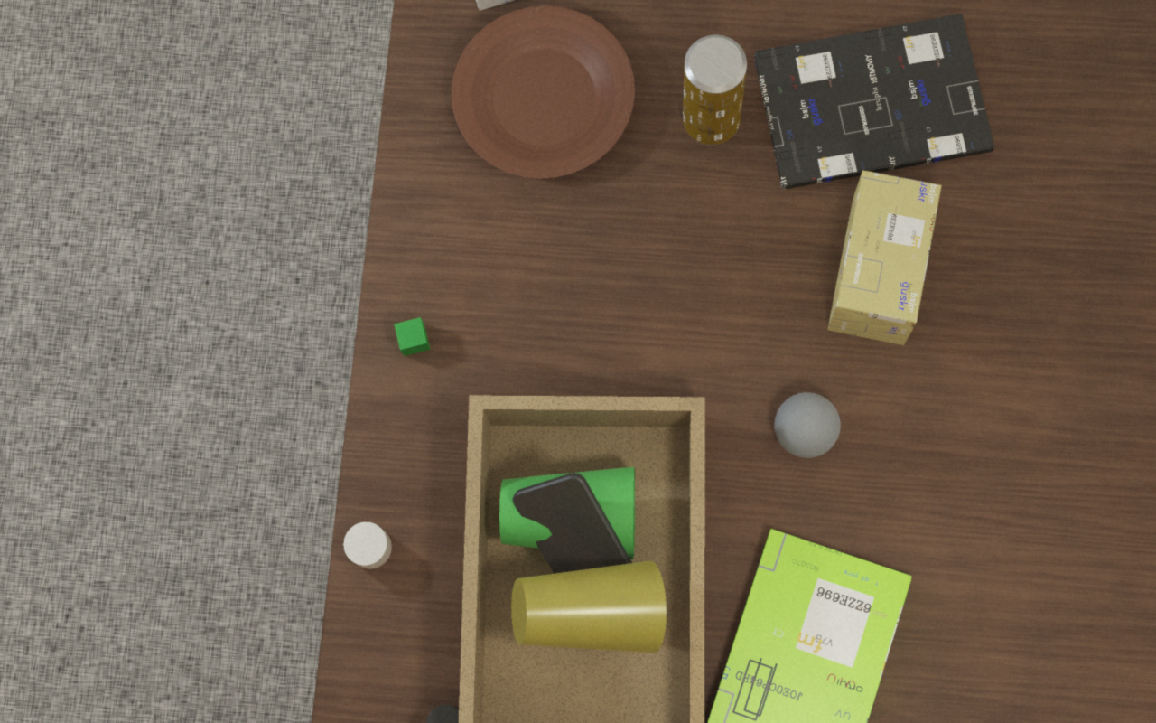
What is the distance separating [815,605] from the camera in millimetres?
1464

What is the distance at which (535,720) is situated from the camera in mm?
1480

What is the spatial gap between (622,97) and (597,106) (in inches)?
1.03

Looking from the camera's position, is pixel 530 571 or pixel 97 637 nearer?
pixel 530 571

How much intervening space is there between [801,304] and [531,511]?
1.039ft

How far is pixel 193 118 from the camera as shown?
2.54m

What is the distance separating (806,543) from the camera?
1476mm

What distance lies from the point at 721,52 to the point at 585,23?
18.6 cm

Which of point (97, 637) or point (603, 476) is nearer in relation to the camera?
point (603, 476)

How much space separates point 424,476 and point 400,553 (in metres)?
0.07

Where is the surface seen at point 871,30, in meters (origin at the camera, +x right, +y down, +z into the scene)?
(0.271, -0.306, 1.600)

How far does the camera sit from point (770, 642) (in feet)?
4.79

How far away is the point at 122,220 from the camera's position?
2508mm

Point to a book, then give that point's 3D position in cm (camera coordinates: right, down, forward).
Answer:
(872,101), at (27.0, -23.8, 158.4)

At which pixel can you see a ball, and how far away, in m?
(807,425), 1.473 m

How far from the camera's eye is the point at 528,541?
1463 mm

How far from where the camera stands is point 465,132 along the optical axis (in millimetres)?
1588

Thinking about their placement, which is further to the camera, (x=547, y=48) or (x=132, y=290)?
(x=132, y=290)

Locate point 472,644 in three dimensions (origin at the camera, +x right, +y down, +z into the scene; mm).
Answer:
(-87, 233, 1426)
